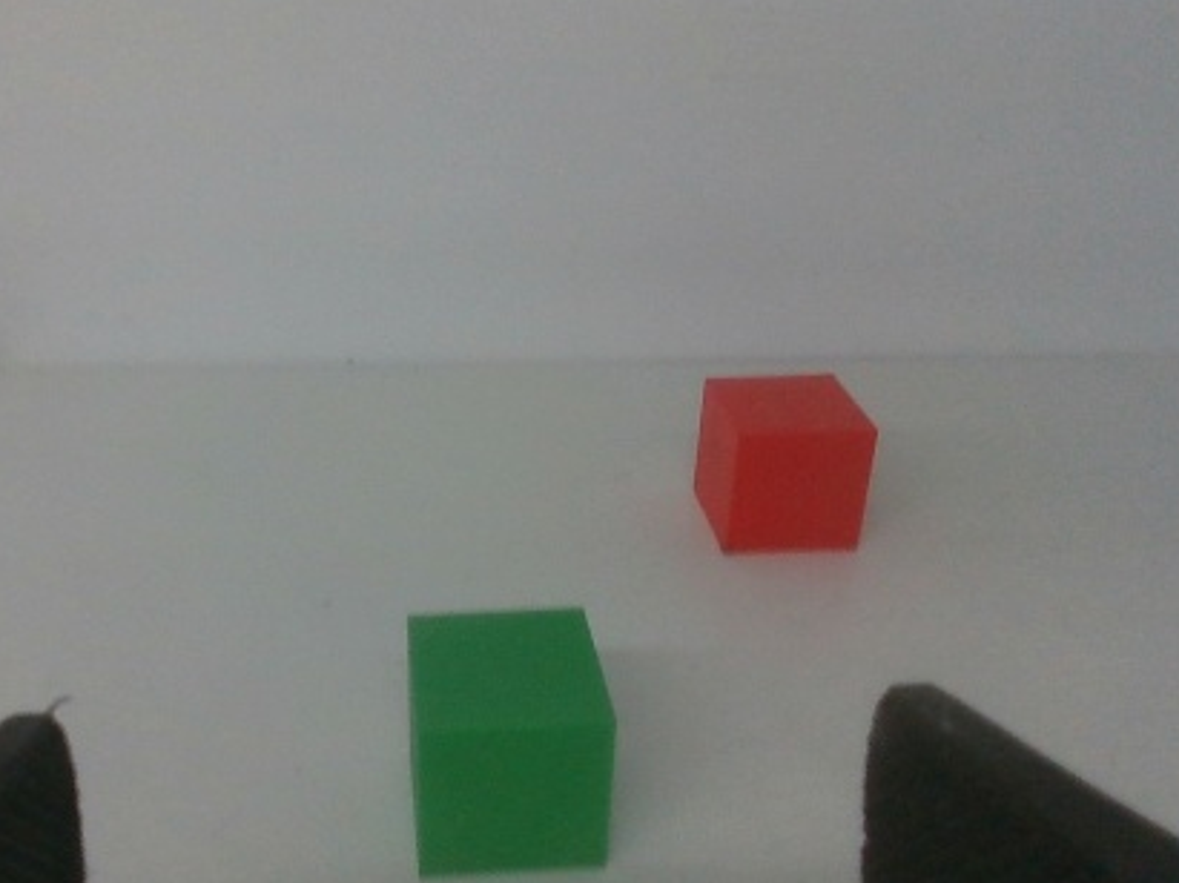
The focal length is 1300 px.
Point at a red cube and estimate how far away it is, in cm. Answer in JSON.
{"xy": [784, 428], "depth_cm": 47.1}
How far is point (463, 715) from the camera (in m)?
0.331
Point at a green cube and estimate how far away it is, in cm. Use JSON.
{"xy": [509, 692], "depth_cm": 33.9}
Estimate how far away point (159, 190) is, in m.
0.622
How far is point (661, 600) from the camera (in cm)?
47.3
